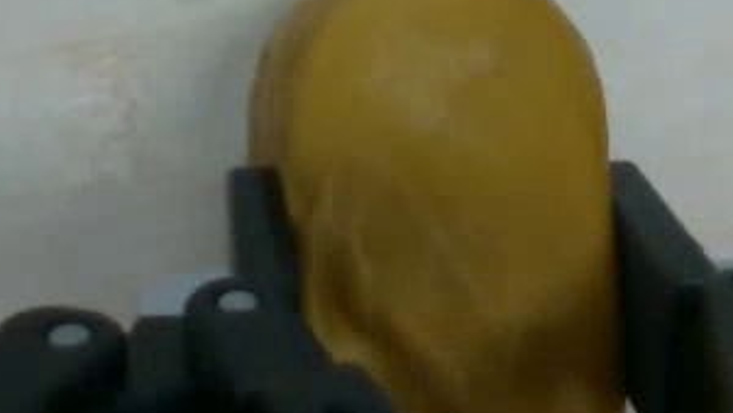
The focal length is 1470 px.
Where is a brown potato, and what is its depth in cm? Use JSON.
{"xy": [453, 174], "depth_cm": 17.5}
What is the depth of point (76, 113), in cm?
24.2
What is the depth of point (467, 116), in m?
0.18
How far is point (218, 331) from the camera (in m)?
0.14
